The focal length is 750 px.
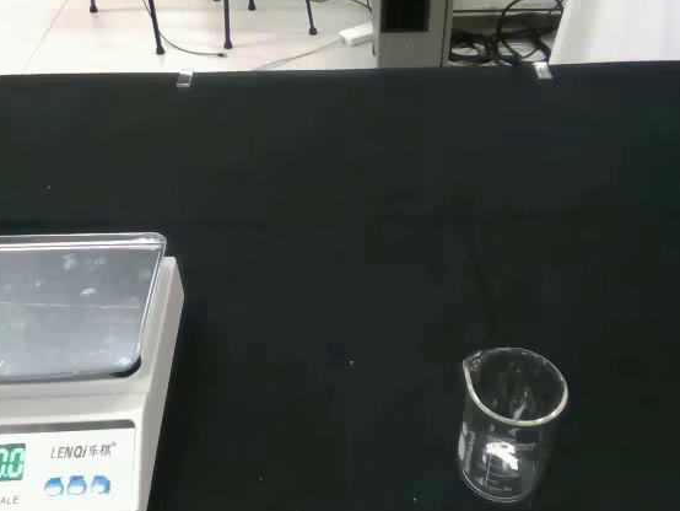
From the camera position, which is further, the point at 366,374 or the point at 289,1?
the point at 289,1

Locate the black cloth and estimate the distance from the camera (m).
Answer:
[357,194], 0.833 m

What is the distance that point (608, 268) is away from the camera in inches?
29.14

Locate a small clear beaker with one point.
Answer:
[512, 424]

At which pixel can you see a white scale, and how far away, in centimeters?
(57, 375), 54.7 centimeters

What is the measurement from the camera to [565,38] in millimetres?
1899

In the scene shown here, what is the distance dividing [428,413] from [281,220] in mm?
285

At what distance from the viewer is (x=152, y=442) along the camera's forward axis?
57.0 centimetres

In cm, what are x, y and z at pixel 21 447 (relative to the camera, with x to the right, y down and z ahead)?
(-22.2, 13.4, 53.2)

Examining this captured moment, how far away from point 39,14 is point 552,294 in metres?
2.466

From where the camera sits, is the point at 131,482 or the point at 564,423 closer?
the point at 131,482

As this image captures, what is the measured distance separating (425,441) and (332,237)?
25.9 centimetres

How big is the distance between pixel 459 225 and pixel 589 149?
0.733 feet

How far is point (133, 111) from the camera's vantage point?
96.6 centimetres

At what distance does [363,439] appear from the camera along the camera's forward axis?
1.948 feet

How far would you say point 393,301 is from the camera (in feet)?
2.320

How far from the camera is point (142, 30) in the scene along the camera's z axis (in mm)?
2553

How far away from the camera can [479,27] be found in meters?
2.365

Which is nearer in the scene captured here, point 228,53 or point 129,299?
point 129,299

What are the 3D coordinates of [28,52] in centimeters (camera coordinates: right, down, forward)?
(-99.8, -65.4, 243.3)
